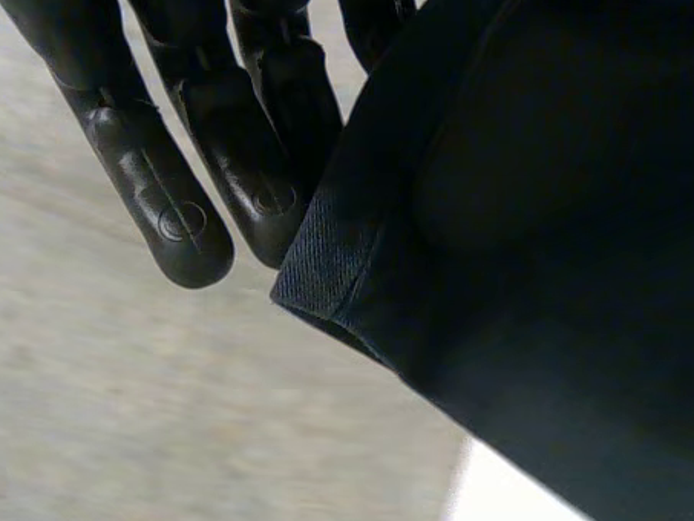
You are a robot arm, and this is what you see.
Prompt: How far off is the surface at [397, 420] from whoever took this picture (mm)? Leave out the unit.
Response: 553

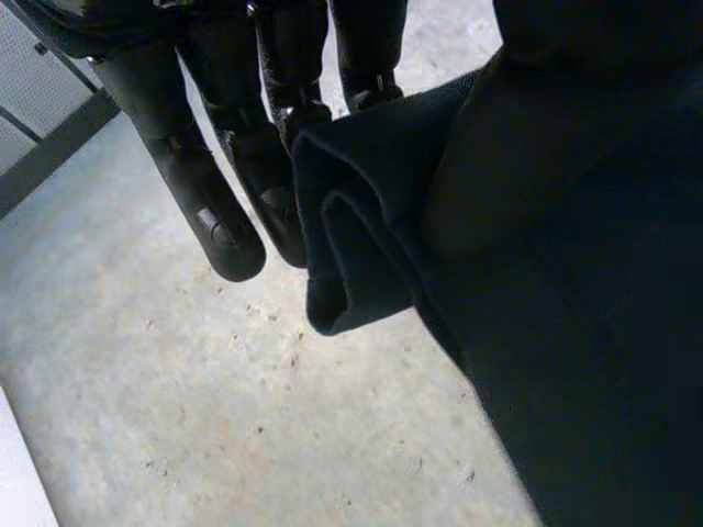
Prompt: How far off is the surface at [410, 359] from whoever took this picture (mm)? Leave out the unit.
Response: 580

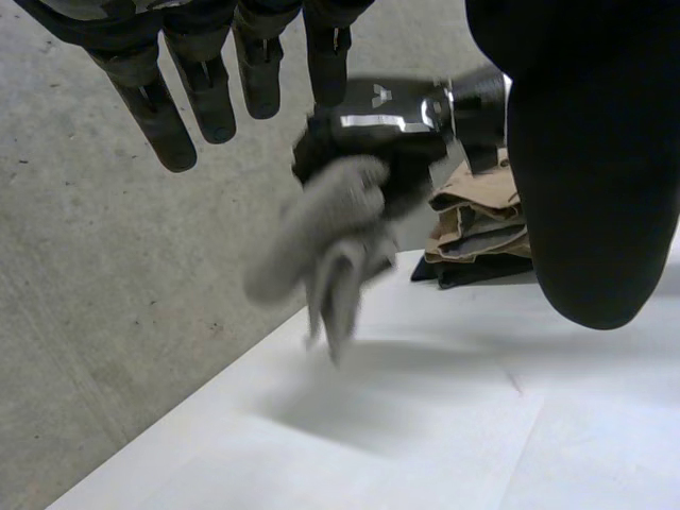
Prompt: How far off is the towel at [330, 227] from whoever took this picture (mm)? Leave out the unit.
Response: 319

